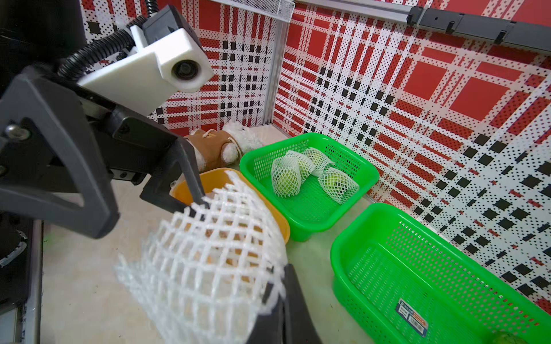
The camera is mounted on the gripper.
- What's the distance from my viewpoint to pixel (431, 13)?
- 430 millimeters
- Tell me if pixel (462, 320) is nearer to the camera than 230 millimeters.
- no
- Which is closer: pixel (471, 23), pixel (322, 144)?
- pixel (471, 23)
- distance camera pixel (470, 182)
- 476 millimeters
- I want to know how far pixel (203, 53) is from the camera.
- 153 millimeters
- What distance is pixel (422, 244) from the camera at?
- 426 millimeters
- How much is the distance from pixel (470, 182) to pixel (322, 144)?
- 393 millimeters
